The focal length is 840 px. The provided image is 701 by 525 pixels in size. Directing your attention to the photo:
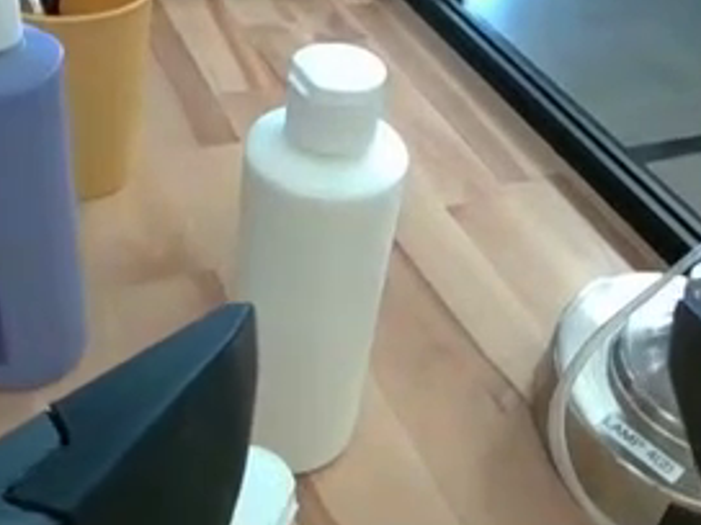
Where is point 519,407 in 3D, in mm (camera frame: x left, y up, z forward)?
(-72, -61, 359)

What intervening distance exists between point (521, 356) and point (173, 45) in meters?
0.317

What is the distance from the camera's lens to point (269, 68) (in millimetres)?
543

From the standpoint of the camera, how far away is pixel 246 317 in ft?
0.336

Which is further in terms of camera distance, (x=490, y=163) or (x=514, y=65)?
(x=514, y=65)

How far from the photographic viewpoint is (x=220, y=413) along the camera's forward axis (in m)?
0.091

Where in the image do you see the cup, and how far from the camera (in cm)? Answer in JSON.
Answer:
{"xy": [88, 65], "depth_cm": 36.8}

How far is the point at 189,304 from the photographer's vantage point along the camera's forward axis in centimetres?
38.2

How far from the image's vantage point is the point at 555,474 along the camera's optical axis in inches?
13.23

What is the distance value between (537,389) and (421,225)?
0.119m

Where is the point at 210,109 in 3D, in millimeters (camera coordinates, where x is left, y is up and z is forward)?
(82, 91, 499)

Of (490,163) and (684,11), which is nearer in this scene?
(490,163)

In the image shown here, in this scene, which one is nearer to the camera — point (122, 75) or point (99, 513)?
point (99, 513)

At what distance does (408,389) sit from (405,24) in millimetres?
343

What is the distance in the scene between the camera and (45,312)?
316mm

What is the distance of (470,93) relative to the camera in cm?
54.9

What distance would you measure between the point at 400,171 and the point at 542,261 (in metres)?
0.205

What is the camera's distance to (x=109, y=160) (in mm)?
415
